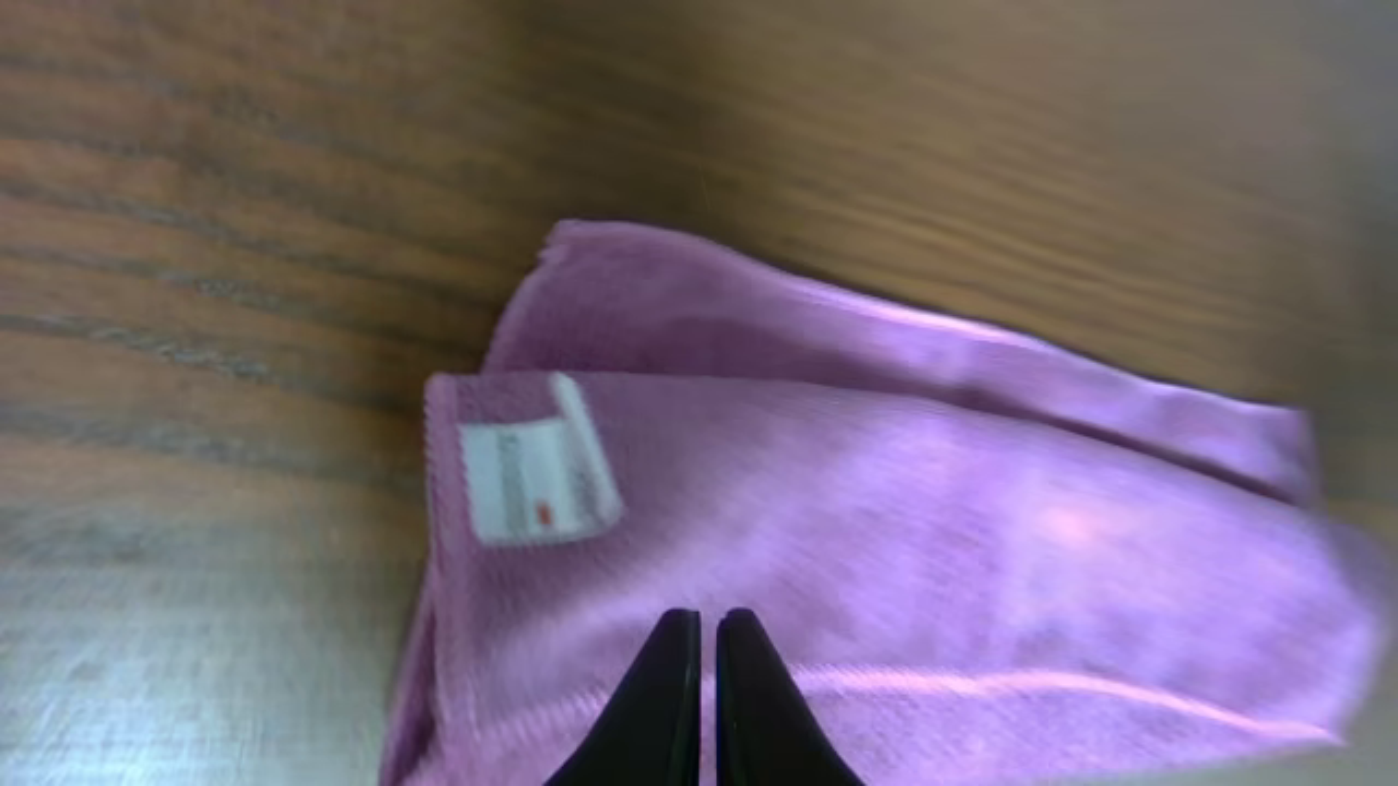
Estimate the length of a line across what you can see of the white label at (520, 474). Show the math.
Actual span ≈ 2.6 cm
Edge pixels: (468, 493), (600, 446)
Span in pixels = sqrt((600 - 468)^2 + (493 - 446)^2) = 140 px
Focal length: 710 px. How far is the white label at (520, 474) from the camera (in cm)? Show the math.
Distance = focal length * actual span / span in pixels = 710 * 2.6 / 140 = 13.2 cm
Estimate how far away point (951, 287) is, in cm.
19.9
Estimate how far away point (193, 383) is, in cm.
12.6
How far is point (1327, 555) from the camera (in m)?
0.24
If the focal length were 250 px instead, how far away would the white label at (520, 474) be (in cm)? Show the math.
Distance = focal length * actual span / span in pixels = 250 * 2.6 / 140 = 4.6 cm
